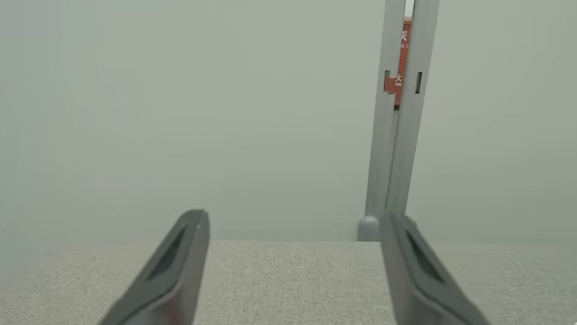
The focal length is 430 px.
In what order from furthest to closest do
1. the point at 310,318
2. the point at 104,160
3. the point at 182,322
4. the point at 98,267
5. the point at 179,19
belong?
1. the point at 104,160
2. the point at 179,19
3. the point at 98,267
4. the point at 310,318
5. the point at 182,322

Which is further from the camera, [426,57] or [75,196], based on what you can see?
[75,196]

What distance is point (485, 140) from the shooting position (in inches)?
29.35

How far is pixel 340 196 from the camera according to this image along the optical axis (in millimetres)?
775

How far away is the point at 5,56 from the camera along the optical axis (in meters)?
0.676

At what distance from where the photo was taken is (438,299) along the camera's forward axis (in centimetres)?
7.7

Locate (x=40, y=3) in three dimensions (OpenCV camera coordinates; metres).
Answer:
(-0.373, -0.240, 0.655)

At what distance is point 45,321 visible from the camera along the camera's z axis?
32.5 centimetres

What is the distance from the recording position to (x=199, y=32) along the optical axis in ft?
2.222

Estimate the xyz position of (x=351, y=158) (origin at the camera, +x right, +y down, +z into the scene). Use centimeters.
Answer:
(11.0, -0.7, 75.2)

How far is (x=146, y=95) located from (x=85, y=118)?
11.2 centimetres

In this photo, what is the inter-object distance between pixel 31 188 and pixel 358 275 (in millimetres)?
639

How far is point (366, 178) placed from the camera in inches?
30.13

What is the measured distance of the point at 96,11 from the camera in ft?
2.172

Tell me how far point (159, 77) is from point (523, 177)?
25.54 inches

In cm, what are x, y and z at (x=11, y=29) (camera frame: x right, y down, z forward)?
(-42.5, -20.5, 66.4)

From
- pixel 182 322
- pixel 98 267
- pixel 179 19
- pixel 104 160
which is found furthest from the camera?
pixel 104 160

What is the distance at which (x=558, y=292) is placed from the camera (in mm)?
362

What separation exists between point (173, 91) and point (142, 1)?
0.452ft

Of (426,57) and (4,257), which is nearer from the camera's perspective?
(426,57)

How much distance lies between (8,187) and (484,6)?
2.774 ft

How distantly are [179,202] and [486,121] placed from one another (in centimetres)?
54.6

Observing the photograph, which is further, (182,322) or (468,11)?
(468,11)
